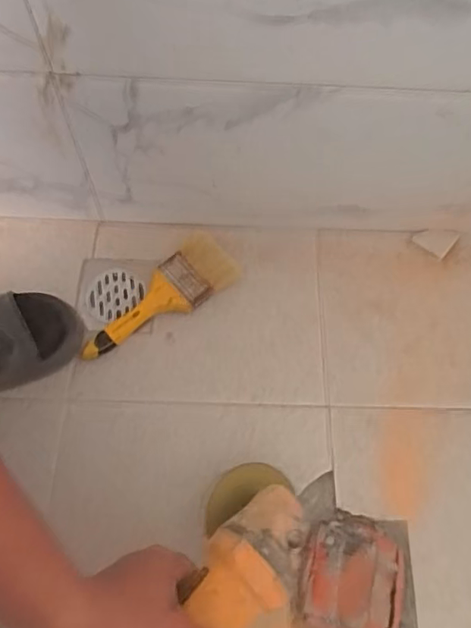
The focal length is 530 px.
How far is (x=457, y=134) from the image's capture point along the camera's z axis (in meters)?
0.524

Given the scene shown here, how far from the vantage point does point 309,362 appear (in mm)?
645

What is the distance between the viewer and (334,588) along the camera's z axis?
0.557 m

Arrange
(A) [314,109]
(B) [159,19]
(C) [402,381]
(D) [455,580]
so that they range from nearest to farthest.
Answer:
(B) [159,19], (A) [314,109], (D) [455,580], (C) [402,381]

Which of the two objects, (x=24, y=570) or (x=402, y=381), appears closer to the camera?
(x=24, y=570)

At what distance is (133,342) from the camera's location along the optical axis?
646mm

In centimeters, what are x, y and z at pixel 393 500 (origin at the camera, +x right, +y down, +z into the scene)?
(16.9, 19.6, 59.3)

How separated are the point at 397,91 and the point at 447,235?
0.281 m

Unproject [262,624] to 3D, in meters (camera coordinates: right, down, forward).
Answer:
(0.026, 0.299, 0.552)

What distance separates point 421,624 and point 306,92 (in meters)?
0.529

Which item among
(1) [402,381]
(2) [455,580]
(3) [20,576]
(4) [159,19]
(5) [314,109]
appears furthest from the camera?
(1) [402,381]

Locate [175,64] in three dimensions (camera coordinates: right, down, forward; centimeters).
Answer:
(-5.4, -22.4, 45.4)

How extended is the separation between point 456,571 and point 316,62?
520 mm

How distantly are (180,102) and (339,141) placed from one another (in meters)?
0.167

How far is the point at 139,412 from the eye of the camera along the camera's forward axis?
619 mm

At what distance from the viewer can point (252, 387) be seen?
2.070ft

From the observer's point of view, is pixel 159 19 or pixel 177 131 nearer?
pixel 159 19

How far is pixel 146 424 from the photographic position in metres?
0.614

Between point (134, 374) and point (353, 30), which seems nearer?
point (353, 30)

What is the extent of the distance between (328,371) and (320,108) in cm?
30.5

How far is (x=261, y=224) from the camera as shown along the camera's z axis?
2.268 ft

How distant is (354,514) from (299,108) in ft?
1.393

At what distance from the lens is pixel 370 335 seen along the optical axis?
659 mm
